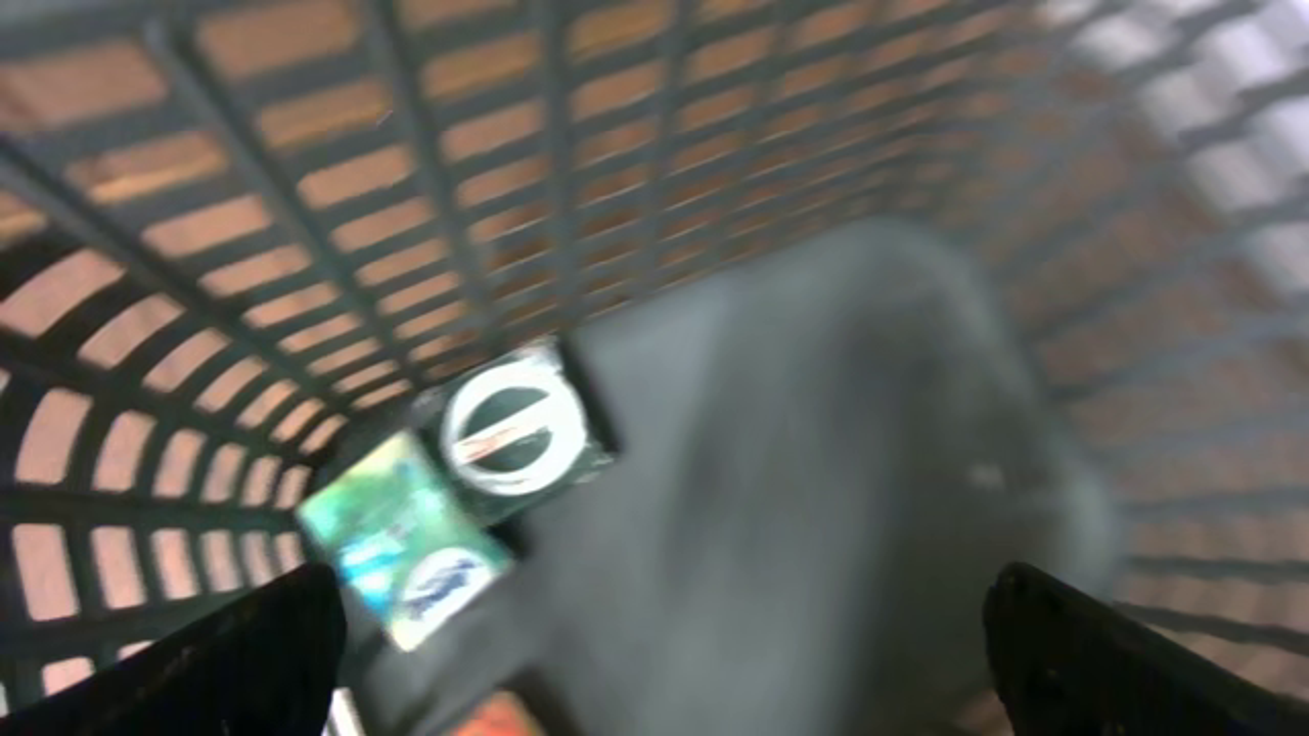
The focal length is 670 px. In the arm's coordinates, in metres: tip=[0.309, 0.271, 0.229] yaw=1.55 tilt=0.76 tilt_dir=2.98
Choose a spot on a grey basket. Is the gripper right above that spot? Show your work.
Grey basket: at (338, 191)
Spot straight below the gripper: (588, 579)
Offset right in the image ≈ -0.074 m
Offset up in the image ≈ 0.095 m
Image right, in the arm's axes = (cos(yaw), sin(yaw)) = (cos(1.55), sin(1.55)) = (0.021, 1.000)
Image up, in the arm's axes = (-sin(yaw), cos(yaw)) = (-1.000, 0.021)
Move = offset right × image right + offset up × image up = -0.074 × (0.021, 1.000) + 0.095 × (-1.000, 0.021) = (-0.097, -0.072) m
New position = tip + move = (0.309, 0.271) + (-0.097, -0.072) = (0.212, 0.199) m
Distance to move = √((-0.097)² + (-0.072)²) = 0.121 m
Lined up (within 0.02 m)? 0.121 ≥ 0.02, so no
